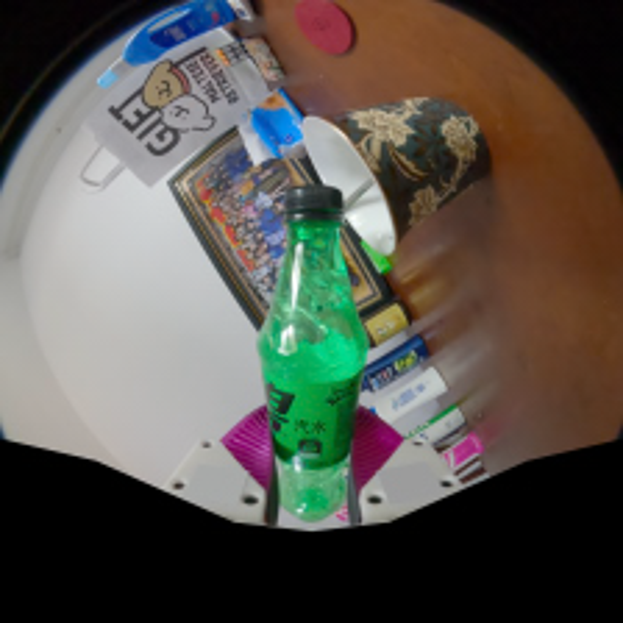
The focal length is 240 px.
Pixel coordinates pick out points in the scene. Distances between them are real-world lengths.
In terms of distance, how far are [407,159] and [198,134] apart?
0.522 m

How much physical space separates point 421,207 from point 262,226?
1.719ft

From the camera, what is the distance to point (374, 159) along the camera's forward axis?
8.1 centimetres

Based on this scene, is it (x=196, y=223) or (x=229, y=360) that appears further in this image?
(x=229, y=360)

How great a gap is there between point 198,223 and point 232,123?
0.930ft

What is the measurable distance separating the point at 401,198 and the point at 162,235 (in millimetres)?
748

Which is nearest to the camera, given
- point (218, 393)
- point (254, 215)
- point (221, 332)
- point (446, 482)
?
point (446, 482)

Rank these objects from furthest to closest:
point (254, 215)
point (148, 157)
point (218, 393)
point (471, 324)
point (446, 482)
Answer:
point (218, 393) > point (254, 215) > point (148, 157) > point (471, 324) > point (446, 482)

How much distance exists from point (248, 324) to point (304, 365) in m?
0.628

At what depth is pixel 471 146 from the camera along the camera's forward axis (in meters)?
0.084

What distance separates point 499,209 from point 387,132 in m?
0.099

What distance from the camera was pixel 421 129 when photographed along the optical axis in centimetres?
8.1

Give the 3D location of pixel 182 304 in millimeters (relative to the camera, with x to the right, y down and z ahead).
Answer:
(-398, -19, 672)

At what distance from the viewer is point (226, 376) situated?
0.730 metres

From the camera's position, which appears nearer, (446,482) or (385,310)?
(446,482)

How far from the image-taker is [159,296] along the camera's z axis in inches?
26.15

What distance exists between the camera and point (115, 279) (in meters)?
0.644

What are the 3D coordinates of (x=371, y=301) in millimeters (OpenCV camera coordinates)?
(146, -22, 588)

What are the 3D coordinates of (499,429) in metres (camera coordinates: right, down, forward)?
(0.301, 0.192, 0.261)

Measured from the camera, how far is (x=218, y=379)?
2.403 ft

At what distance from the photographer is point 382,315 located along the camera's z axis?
1.736 feet

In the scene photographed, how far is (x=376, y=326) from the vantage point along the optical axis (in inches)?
20.67

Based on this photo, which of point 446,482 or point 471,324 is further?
point 471,324
